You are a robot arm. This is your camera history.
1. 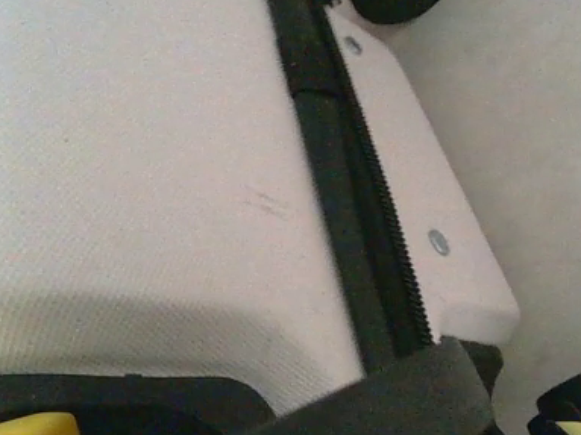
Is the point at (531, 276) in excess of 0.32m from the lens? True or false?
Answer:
False
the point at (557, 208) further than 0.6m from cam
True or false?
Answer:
False
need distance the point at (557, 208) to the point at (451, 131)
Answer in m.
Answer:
Approx. 0.069m
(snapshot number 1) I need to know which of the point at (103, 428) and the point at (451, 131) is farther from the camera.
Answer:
The point at (451, 131)
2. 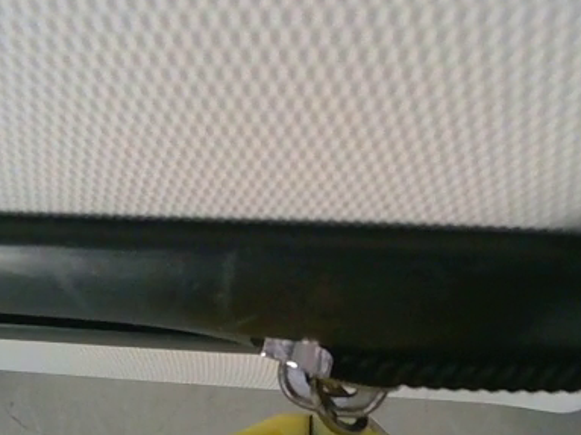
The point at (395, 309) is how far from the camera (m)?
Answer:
Approx. 0.072m
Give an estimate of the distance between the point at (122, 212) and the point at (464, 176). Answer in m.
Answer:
Approx. 0.041m
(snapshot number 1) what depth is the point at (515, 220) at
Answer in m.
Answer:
Approx. 0.261m
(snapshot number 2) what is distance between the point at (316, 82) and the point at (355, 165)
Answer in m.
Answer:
Approx. 0.011m
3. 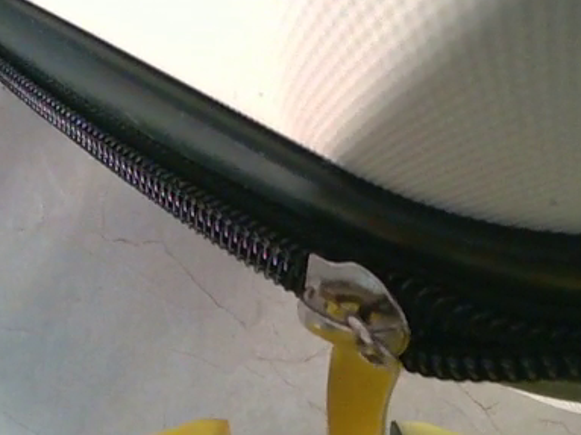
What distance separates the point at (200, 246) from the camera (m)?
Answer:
Approx. 0.228m
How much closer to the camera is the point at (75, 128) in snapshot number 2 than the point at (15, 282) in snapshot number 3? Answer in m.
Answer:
0.210m
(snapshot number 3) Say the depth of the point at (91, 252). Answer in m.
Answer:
Approx. 0.259m
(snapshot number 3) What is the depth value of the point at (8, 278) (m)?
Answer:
Approx. 0.278m
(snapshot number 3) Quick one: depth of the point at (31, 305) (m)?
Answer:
Approx. 0.262m
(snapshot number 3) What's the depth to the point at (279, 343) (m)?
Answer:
Approx. 0.193m
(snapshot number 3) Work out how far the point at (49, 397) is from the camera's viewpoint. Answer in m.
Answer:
Approx. 0.231m
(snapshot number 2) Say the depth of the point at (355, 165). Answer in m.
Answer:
Approx. 0.063m
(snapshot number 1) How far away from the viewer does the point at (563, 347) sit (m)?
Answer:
Approx. 0.234m
